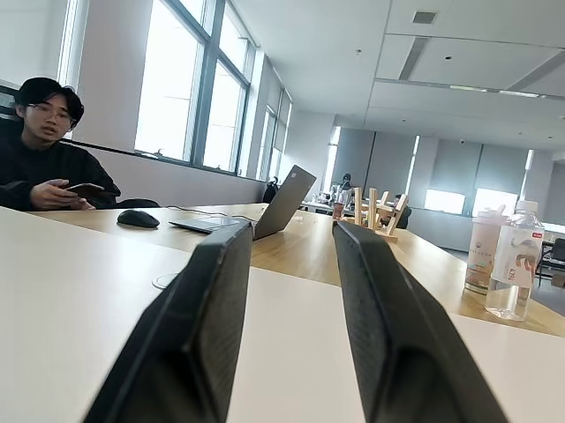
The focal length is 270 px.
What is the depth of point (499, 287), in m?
0.46
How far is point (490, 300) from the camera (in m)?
0.48
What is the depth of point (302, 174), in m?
0.85
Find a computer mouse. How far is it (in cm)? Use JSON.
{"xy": [136, 218], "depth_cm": 73.3}
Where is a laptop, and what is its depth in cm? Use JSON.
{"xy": [279, 211], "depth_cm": 85.5}
